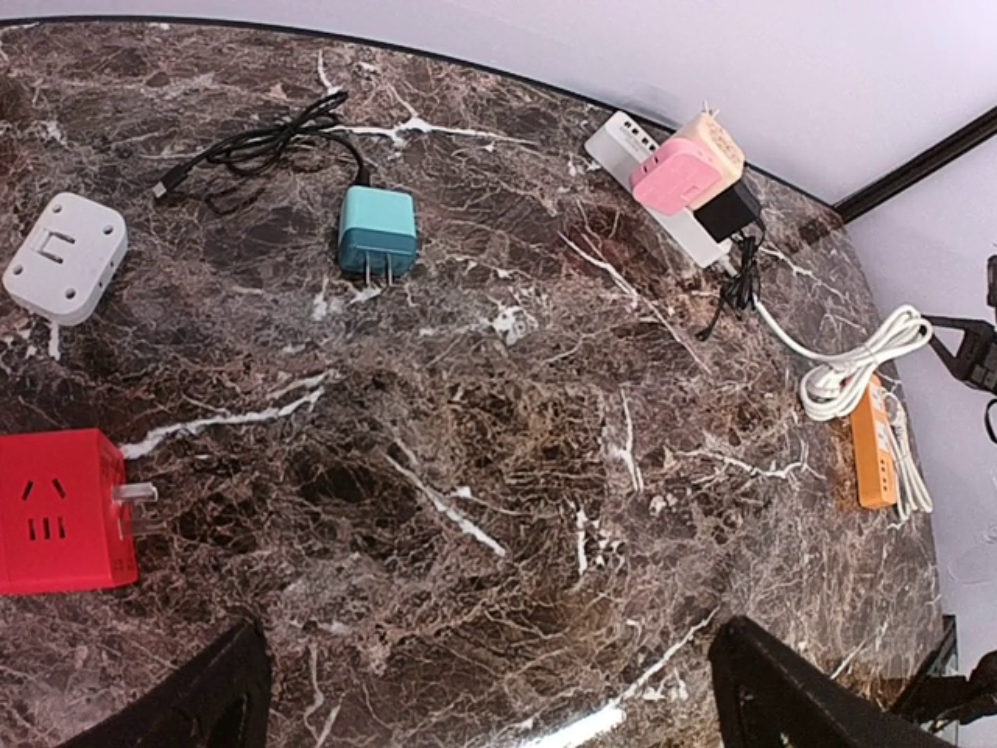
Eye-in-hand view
1. If the pink adapter at pixel (x=679, y=172) started tipping sideways toward the teal adapter at pixel (x=379, y=240), which side of the pink adapter at pixel (x=679, y=172), left or right as the camera sees it, would need a brace?
left
2. Is a left pan the correct fix for the pink adapter at pixel (x=679, y=172) being off-centre?
no
3. If the teal adapter at pixel (x=379, y=240) were moved halfway toward the white power strip at pixel (x=620, y=147), would it then be right of the white power strip at pixel (x=620, y=147) in the camera's view?
no
4. Were both items moved onto the same ray from the camera without changing their distances, which would be the occluder, the teal adapter at pixel (x=379, y=240) or the white power strip at pixel (x=620, y=147)?
the teal adapter
